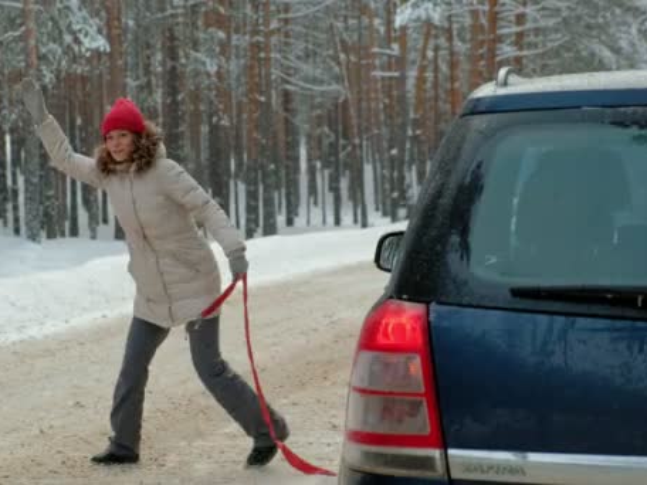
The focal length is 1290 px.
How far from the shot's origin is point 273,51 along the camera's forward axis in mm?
51154

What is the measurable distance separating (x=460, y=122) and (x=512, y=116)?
0.60ft

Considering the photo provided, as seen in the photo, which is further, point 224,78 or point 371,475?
point 224,78

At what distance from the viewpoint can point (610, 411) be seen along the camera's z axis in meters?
2.95

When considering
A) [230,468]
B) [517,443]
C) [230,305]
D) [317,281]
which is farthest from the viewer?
[317,281]

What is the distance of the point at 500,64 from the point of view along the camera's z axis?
42935mm

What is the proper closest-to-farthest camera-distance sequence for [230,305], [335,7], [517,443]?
1. [517,443]
2. [230,305]
3. [335,7]

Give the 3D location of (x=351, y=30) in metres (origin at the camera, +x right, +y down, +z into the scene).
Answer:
(1.31, -10.09, 61.55)

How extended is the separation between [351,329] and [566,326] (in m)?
9.77

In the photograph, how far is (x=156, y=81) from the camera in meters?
53.9

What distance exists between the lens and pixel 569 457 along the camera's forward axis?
2977mm

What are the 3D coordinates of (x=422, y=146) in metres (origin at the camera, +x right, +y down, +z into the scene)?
(4.13, -4.01, 54.27)

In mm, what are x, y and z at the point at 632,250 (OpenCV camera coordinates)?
(735, 19, 3099)

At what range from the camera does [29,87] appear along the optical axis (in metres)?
7.08

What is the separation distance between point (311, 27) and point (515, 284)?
189 feet

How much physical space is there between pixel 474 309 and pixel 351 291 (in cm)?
1312

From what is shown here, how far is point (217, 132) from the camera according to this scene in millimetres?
43115

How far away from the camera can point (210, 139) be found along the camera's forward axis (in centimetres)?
4283

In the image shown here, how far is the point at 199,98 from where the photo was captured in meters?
47.6

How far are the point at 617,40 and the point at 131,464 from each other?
3870 centimetres

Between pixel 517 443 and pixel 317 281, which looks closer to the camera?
pixel 517 443

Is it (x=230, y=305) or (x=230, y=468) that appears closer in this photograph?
(x=230, y=468)

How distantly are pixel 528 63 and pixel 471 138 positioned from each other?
45017 millimetres
